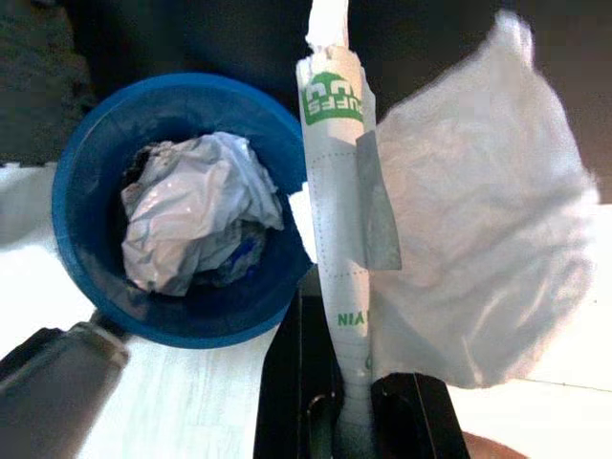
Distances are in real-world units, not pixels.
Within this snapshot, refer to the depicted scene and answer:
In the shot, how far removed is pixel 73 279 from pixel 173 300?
172mm

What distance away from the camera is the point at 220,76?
0.47 metres

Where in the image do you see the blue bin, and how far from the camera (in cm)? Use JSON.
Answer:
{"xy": [77, 190], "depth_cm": 43.1}

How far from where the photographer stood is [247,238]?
0.63m

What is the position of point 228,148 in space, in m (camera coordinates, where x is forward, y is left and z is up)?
(0.583, 0.118, 0.115)

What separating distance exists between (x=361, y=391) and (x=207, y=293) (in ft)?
1.84

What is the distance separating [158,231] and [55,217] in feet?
0.47

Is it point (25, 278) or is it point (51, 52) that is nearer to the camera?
point (51, 52)

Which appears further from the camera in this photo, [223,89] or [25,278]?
[25,278]

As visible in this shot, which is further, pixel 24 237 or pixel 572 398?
pixel 572 398

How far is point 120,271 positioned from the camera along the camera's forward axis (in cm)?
51.0

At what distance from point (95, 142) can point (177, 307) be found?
0.776 feet

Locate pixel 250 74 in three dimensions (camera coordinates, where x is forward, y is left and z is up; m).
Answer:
(0.463, 0.068, 0.181)

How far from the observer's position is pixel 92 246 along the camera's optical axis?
45.6 centimetres

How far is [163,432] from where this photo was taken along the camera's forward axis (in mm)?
715

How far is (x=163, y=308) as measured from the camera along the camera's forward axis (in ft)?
1.69

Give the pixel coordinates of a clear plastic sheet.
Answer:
[478,239]

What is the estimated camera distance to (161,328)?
1.482 feet

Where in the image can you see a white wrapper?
[335, 219]

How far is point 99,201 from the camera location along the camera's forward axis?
492 millimetres
